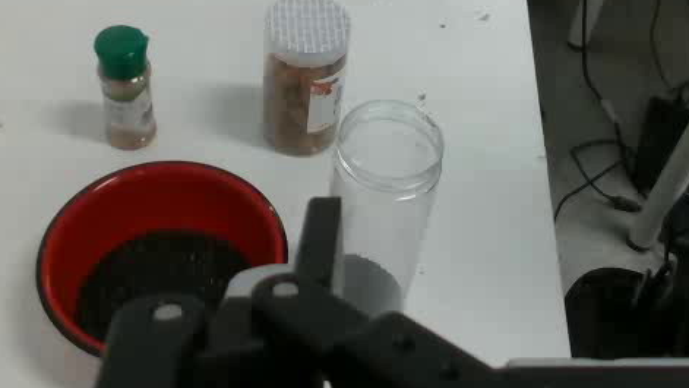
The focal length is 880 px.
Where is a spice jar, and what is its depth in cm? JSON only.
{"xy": [306, 27], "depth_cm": 64.8}
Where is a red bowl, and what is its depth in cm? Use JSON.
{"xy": [136, 199], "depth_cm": 62.1}
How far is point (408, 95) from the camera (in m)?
0.779
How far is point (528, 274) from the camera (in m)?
0.668
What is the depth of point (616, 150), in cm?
150.4
